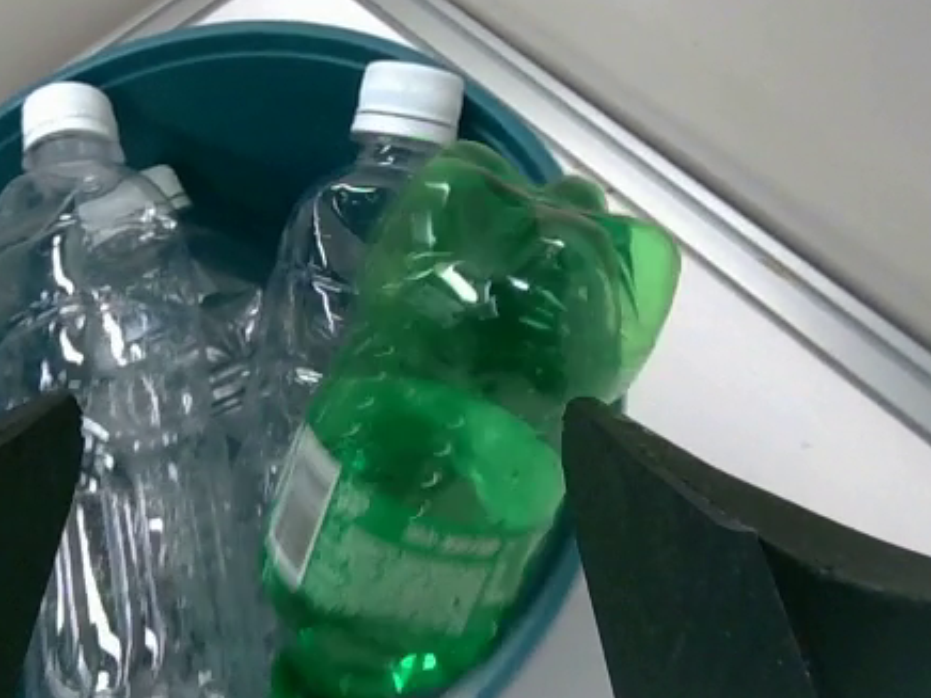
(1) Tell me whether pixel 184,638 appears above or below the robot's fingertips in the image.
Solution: below
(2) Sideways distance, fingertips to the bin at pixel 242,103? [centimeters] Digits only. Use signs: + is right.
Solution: -3.5
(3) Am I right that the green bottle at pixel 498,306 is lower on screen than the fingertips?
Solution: no
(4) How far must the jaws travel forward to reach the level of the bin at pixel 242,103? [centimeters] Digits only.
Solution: 17.2
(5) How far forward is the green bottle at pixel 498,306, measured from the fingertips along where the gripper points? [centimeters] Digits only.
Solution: 2.3
